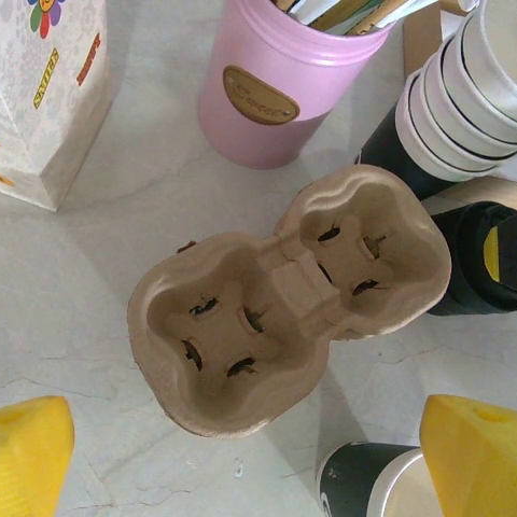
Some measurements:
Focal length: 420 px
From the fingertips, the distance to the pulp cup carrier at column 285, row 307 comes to 16.8 cm.
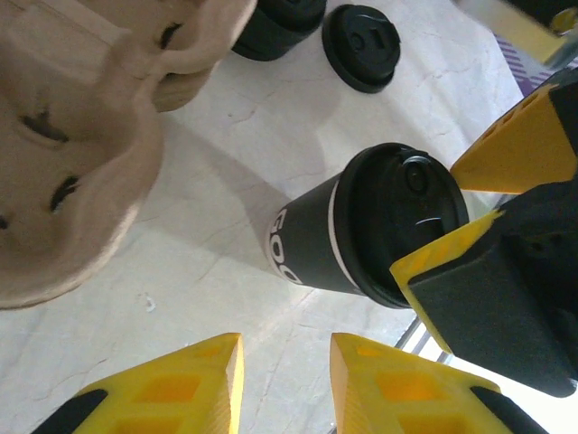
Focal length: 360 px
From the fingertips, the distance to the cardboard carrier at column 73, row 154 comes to 14.6 cm.
